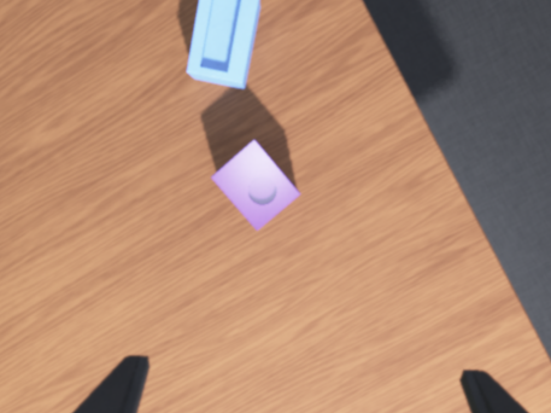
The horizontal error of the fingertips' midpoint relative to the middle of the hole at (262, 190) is 2.0 cm.
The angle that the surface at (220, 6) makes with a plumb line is 89°.
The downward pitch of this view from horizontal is 83°.
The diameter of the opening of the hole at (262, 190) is 2.4 cm.
